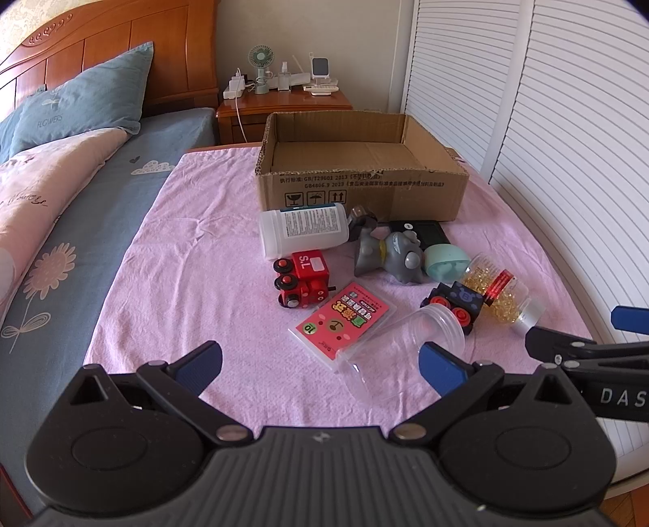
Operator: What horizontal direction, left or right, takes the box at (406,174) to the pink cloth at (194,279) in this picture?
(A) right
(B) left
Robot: (B) left
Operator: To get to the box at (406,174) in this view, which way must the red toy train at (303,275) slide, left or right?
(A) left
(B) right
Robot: (B) right
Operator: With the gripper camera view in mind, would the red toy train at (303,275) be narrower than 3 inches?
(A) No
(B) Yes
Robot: (B) Yes
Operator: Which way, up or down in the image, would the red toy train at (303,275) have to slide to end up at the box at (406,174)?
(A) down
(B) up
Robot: (B) up
